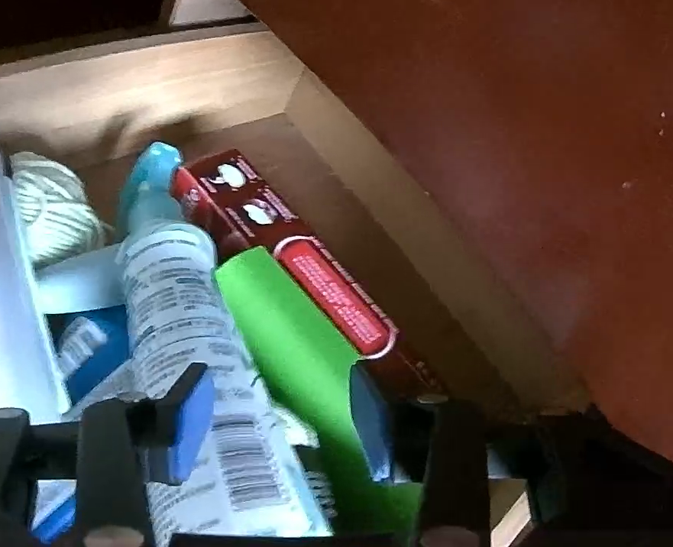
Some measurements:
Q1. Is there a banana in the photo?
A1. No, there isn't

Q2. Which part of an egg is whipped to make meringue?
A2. The egg white

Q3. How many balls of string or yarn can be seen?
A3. Just one

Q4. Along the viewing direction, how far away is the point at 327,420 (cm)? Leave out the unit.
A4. 23.7

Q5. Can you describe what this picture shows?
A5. A gripper with two dark fingers is reaching into an open wooden drawer. Inside are a white bottle with a light blue top, a dark red box, a bright green item and a ball of pale string or yarn, along with some other things. A reddish-brown surface fills the upper right.

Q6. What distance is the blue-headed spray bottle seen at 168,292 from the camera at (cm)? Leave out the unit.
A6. 21.3

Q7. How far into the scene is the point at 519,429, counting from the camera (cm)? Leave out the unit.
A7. 9.4

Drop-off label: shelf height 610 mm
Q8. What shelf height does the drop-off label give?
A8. The label gives a shelf height of 610 mm.

